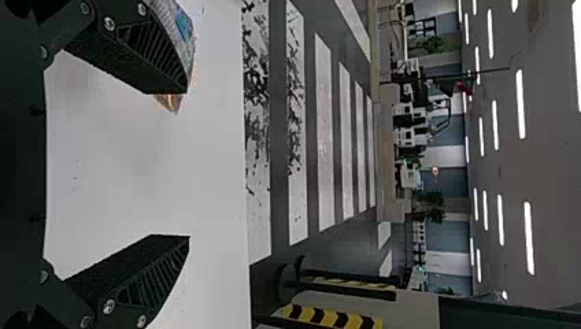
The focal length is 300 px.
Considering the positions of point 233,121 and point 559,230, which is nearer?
point 233,121

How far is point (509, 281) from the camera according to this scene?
6516 mm

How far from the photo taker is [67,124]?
38.0 cm

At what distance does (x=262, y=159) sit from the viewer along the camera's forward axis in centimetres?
224.9

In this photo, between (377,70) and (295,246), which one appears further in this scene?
(377,70)

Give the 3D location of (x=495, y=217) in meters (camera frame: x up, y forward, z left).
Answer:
(-1.443, 7.866, -5.334)

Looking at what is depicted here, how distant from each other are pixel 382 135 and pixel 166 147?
6.87m

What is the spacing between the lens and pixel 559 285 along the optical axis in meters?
4.01

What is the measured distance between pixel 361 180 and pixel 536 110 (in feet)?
9.53

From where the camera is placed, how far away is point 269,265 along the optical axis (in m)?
2.27

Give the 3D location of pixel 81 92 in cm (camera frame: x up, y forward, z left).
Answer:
(9.5, 39.7, 28.8)

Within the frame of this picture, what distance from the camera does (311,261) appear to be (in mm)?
3025

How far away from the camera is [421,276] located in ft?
37.29

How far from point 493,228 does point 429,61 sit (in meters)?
8.26

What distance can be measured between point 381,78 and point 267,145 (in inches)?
200.44

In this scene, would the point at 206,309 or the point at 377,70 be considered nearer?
the point at 206,309

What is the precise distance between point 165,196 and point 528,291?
685.7cm

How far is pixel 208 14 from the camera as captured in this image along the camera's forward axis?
63.4 centimetres

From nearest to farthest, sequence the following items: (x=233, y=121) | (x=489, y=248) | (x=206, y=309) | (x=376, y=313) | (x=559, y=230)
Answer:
1. (x=206, y=309)
2. (x=233, y=121)
3. (x=376, y=313)
4. (x=559, y=230)
5. (x=489, y=248)

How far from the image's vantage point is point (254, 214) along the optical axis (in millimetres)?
2117

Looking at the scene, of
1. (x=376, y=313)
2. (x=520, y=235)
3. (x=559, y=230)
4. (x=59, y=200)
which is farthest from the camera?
(x=520, y=235)

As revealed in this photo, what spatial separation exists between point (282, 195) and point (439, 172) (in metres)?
12.54

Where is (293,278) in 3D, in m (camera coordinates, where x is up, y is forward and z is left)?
(-0.990, 2.538, 0.011)
